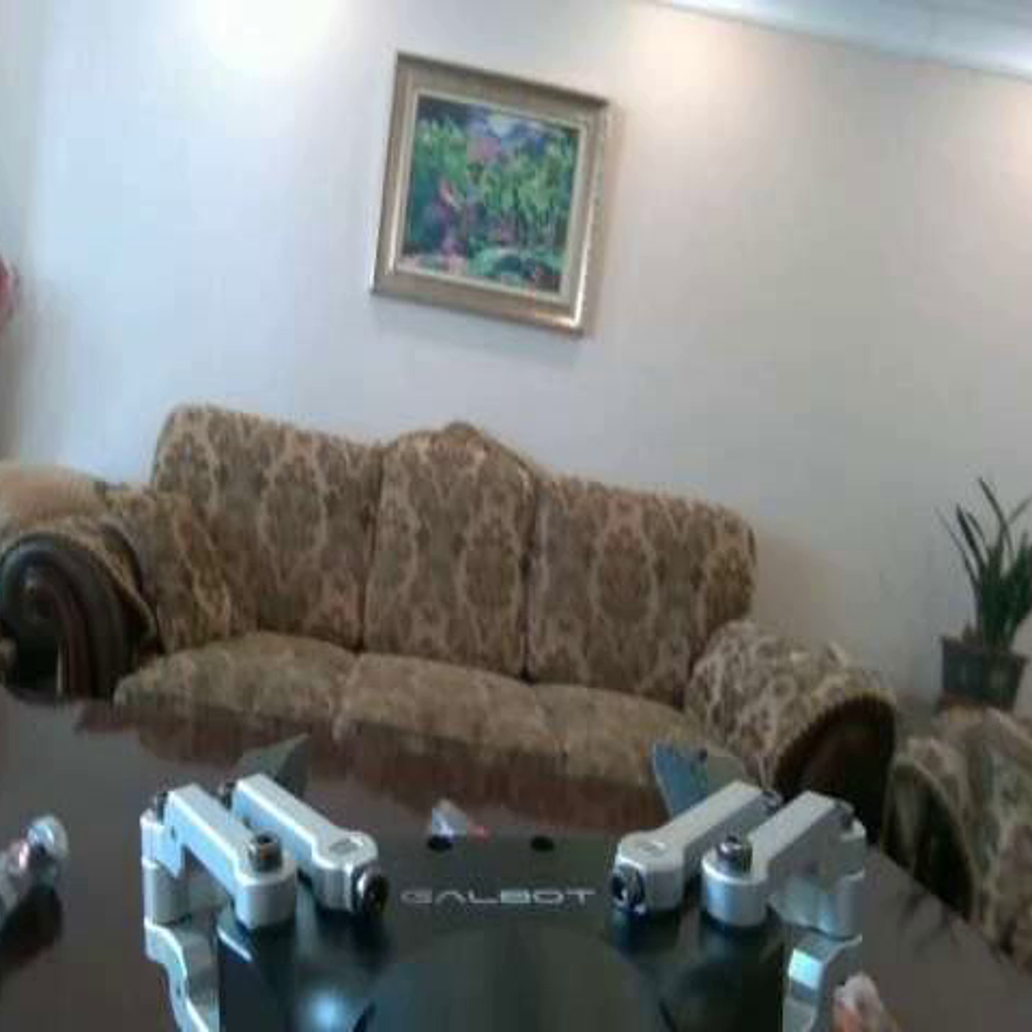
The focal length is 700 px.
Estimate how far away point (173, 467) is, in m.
2.33
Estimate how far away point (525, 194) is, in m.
2.64
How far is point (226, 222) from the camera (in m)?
2.62
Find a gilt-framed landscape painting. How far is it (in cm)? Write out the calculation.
Position in the image: (489, 192)
Opposite edges: (385, 172), (601, 218)
Size in the image = sqrt((601 - 385)**2 + (218 - 172)**2) = 221 px
True size ~ 82.6 cm
Distance from the camera = focal length * true size / size in the image = 700 * 82.6 / 221 = 261.6 cm
